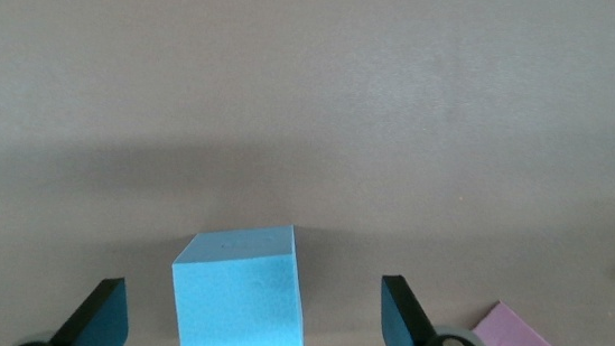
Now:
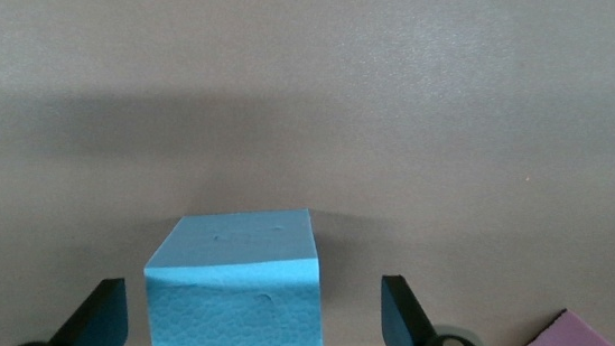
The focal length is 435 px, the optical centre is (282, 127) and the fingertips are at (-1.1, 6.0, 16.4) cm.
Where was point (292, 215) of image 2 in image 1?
[281, 230]
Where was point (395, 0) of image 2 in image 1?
[353, 67]
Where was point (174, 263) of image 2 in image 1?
[192, 261]
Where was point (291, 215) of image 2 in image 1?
[280, 230]
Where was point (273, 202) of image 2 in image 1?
[266, 220]
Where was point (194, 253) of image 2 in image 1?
[206, 256]
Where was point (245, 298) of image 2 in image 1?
[243, 284]
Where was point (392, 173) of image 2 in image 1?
[356, 196]
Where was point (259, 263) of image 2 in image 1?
[253, 259]
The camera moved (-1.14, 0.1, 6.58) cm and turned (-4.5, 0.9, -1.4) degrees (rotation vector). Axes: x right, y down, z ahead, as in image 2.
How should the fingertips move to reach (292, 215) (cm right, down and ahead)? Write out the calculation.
Match in image 1: (281, 230)
Lens distortion: small
Corrected for the turn = (281, 230) rotated by (4.5, -0.9, 1.4) degrees = (272, 194)
Disparity in y = 194 - 215 = -21 px
Pixels from centre = 194 - 127 = 67 px
Depth = (focal length * move down - pixels from centre * move ahead) / disparity = (435 * 0.1 - 67 * 6.58) / (-21) = (43.5 - 440.86) / (-21) = -397.36 / (-21) = 18.9 cm
Right of the camera = (x - centre x) * depth / focal length = (292 - 282) * 18.9 / 435 = 0.4 cm
Down from the camera = (y - centre y) * depth / focal length = (215 - 127) * 18.9 / 435 = 3.8 cm
From the fingertips = (right, down, depth) - fingertips = (0.4, 3.8, 18.9) - (-1.1, 6.0, 16.4) = (1.5, -2.2, 2.5) cm
Would closing now pinch that exact spot? no
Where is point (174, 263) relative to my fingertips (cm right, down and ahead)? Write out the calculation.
Match in image 1: (192, 261)
Lens distortion: small
Corrected for the turn = (192, 261) rotated by (4.5, -0.9, 1.4) degrees = (184, 223)
Disparity in y = 223 - 263 = -40 px
Pixels from centre = 223 - 127 = 96 px
Depth = (focal length * move down - pixels from centre * move ahead) / disparity = (435 * 0.1 - 96 * 6.58) / (-40) = (43.5 - 631.68) / (-40) = -588.18 / (-40) = 14.7 cm
Right of the camera = (x - centre x) * depth / focal length = (174 - 282) * 14.7 / 435 = -3.6 cm
Down from the camera = (y - centre y) * depth / focal length = (263 - 127) * 14.7 / 435 = 4.6 cm
From the fingertips = (right, down, depth) - fingertips = (-3.6, 4.6, 14.7) - (-1.1, 6.0, 16.4) = (-2.5, -1.4, -1.7) cm
Would closing now pinch that exact spot? maybe
